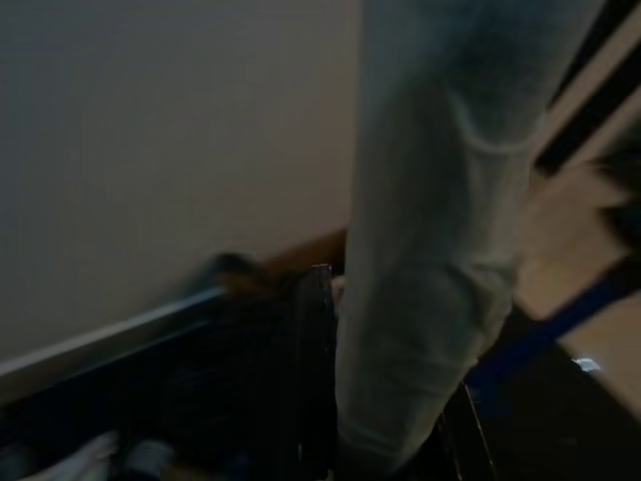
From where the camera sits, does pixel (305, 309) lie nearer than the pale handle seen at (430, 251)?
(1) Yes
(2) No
(2) No

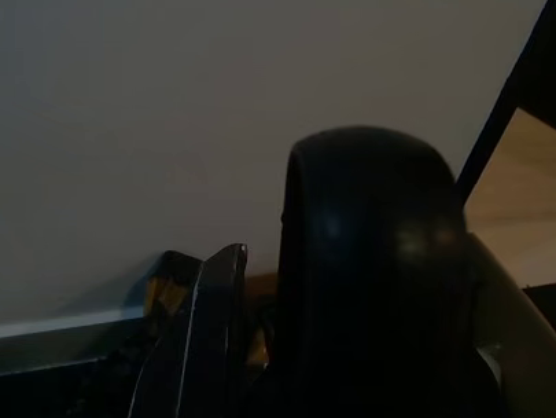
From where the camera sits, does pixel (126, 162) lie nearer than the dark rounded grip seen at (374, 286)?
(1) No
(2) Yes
(1) No

